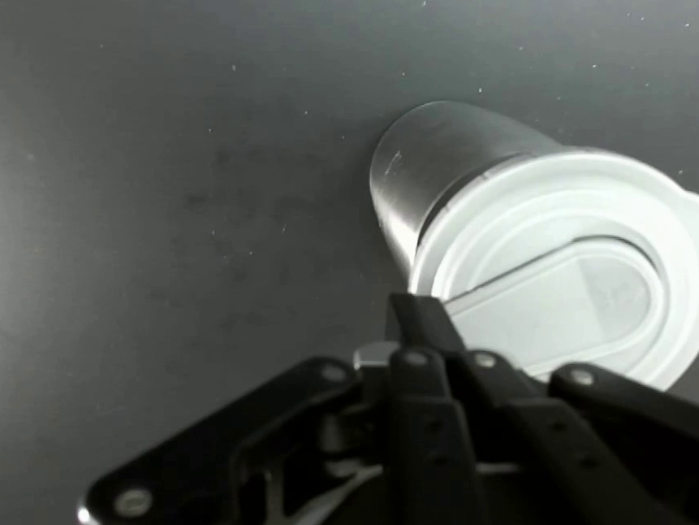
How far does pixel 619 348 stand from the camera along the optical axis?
0.179 meters

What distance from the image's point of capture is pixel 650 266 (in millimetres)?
172

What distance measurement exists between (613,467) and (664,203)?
10.1 centimetres

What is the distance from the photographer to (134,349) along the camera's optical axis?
0.452 meters

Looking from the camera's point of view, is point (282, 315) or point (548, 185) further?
point (282, 315)

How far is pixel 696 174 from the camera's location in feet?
1.366

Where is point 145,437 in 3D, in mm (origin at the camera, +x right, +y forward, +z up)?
(-167, 476, -143)

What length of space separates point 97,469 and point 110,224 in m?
0.214

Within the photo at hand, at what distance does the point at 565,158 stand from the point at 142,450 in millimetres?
429

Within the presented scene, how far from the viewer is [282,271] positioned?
0.434 meters

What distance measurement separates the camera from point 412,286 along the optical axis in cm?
19.3

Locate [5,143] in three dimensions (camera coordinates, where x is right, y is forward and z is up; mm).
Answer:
(-241, 403, 83)

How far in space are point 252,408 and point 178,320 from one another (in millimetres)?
357

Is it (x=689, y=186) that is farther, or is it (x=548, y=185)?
(x=689, y=186)

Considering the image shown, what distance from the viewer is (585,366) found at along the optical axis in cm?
12.6

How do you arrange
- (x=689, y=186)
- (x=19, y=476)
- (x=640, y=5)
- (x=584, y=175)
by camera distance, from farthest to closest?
1. (x=19, y=476)
2. (x=689, y=186)
3. (x=640, y=5)
4. (x=584, y=175)

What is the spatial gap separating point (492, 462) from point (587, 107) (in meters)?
0.349

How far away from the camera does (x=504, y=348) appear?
0.603 feet

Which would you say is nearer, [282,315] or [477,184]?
[477,184]

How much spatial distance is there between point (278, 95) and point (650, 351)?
0.291 m

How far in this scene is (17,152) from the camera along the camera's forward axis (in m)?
0.405

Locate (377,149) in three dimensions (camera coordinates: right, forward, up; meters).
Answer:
(0.018, 0.402, 0.075)

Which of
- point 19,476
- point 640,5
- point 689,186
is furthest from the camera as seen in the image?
point 19,476
